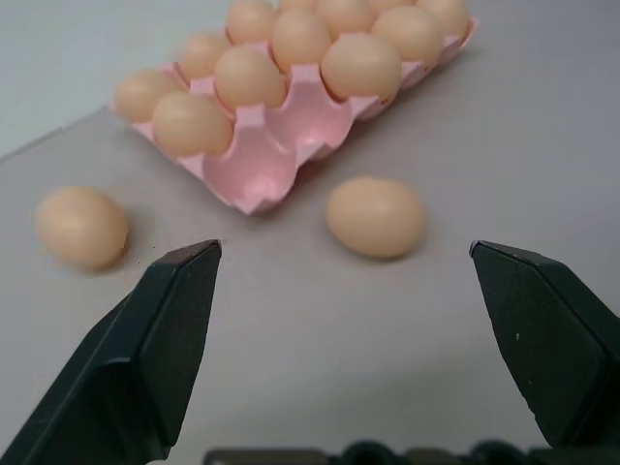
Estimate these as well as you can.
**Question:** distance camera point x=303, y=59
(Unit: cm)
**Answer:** Its depth is about 22.9 centimeters.

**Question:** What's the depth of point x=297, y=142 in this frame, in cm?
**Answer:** 21.3 centimeters.

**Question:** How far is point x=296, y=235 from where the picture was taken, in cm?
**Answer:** Depth: 19.5 centimeters.

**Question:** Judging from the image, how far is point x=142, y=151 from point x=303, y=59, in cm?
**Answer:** It's about 11.5 centimeters.

